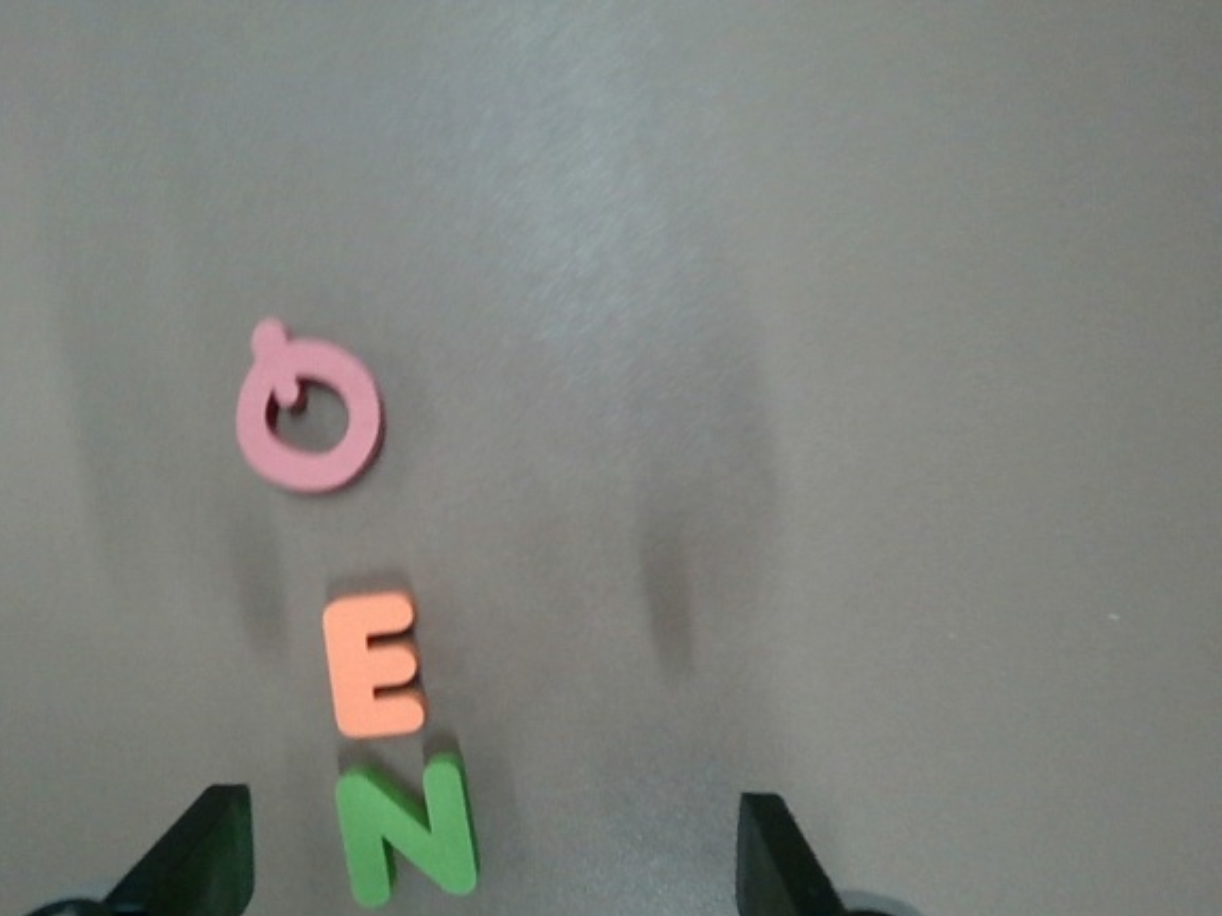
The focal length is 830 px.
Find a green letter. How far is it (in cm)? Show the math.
Position in the image: (379, 817)
Opposite edges: (342, 841), (470, 820)
Span in pixels = sqrt((470 - 342)**2 + (841 - 820)**2) = 130 px
Physical span ~ 3.1 cm
Distance = focal length * physical span / span in pixels = 830 * 3.1 / 130 = 19.8 cm
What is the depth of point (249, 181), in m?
0.189
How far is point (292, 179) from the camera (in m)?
0.189
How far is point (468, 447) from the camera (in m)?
0.192
